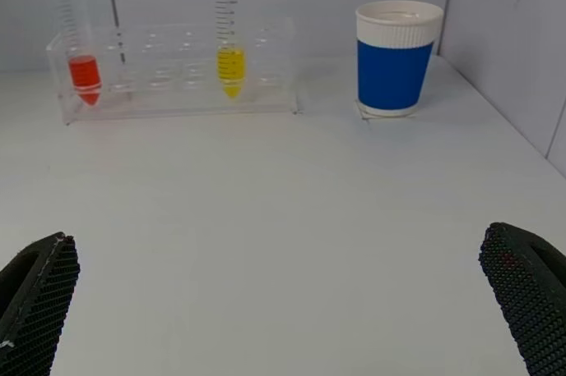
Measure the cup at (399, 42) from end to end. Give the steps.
Actual size ≈ 11.0 cm
Opposite edges: (399, 0), (399, 116)
Size in pixels = 116 − 0 = 116 px
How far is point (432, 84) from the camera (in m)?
0.59
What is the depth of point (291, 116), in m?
0.53
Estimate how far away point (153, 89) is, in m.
0.54
